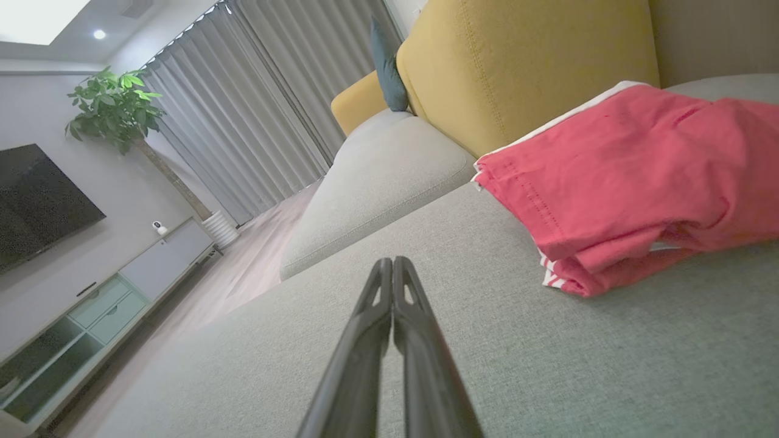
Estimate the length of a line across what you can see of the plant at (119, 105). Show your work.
True size ~ 80.2 cm
Edges: (74, 137), (145, 88)
Size in pixels = sqrt((145 - 74)**2 + (137 - 88)**2) = 86 px
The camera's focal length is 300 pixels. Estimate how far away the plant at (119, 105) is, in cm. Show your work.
Distance = focal length * true size / size in pixels = 300 * 80.2 / 86 = 279.8 cm
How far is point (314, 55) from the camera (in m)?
3.28
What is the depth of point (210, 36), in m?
3.17
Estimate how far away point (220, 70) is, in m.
3.31
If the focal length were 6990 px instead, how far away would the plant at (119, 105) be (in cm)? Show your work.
Distance = focal length * true size / size in pixels = 6990 * 80.2 / 86 = 6518.6 cm
